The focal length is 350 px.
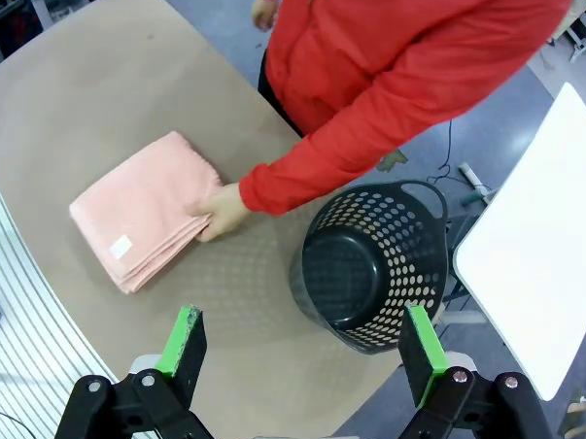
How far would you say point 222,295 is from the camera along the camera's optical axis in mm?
634

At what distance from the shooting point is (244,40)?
184.4 centimetres

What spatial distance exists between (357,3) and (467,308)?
177.5 cm

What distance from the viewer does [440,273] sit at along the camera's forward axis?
1.764 feet

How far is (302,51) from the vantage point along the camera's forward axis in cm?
58.1

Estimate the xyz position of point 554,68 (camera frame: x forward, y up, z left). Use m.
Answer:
(2.605, 1.538, -2.646)

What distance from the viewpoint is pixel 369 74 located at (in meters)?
0.515

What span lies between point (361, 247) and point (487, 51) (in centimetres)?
45.0

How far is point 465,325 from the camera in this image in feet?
5.800

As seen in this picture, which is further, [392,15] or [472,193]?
[472,193]

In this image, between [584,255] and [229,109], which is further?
[584,255]

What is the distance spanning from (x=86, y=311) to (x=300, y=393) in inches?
17.32

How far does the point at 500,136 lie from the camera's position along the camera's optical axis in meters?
2.169

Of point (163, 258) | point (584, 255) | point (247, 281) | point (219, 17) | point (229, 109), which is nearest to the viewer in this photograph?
point (163, 258)

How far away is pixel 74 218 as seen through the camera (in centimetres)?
56.1

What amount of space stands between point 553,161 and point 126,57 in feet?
4.337

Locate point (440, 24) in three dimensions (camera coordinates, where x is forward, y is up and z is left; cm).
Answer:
(38.3, 25.6, -19.4)

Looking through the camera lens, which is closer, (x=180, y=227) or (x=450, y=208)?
(x=180, y=227)

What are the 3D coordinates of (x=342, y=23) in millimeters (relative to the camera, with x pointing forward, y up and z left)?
(481, 302, -77)

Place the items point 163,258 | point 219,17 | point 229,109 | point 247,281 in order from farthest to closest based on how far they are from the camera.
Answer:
point 219,17, point 229,109, point 247,281, point 163,258

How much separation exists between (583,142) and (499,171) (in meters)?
1.043

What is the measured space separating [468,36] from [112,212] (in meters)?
0.625

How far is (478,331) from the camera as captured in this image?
1774mm
